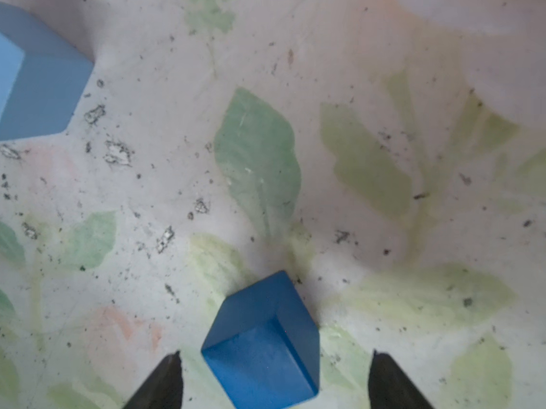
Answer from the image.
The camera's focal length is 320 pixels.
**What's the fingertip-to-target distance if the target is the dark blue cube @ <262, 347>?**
10 millimetres

